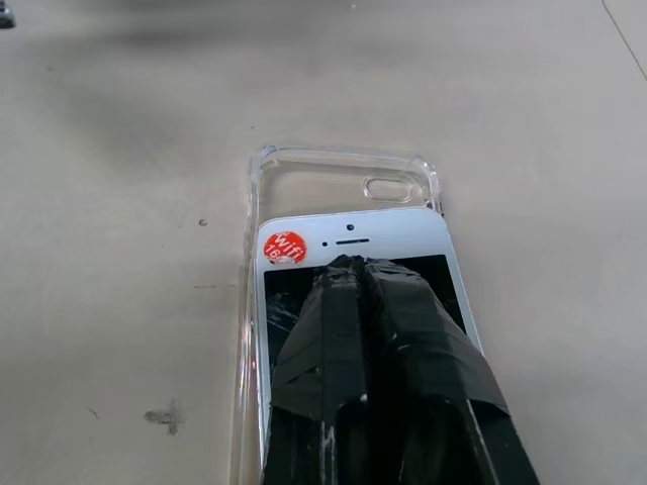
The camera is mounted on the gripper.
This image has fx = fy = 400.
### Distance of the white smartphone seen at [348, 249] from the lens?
Depth: 0.114 meters.

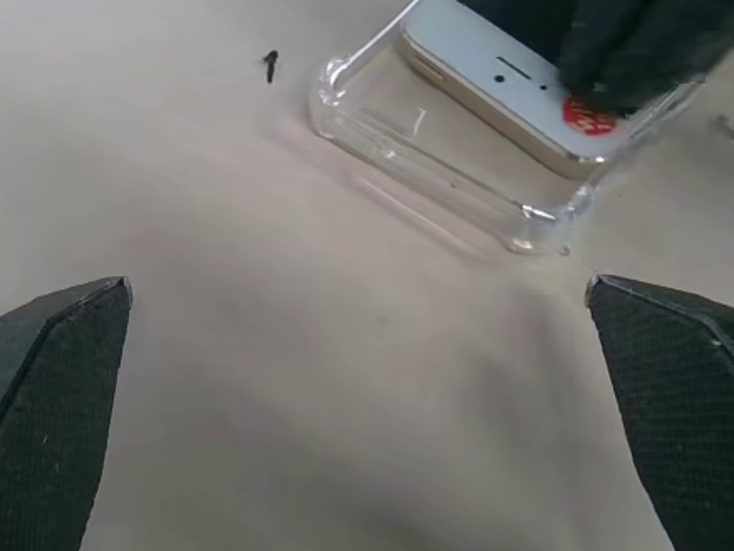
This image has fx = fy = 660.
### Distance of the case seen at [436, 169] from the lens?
Depth: 0.133 meters.

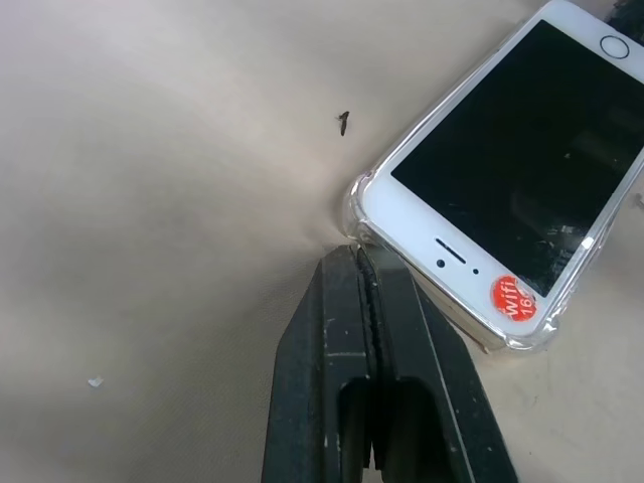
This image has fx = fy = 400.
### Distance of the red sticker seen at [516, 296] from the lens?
Depth: 0.099 meters.

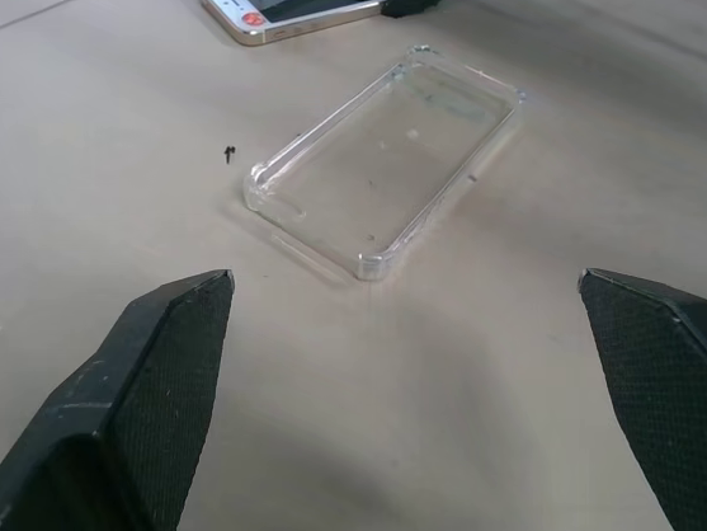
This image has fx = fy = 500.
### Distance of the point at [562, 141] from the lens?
Depth: 0.201 meters.

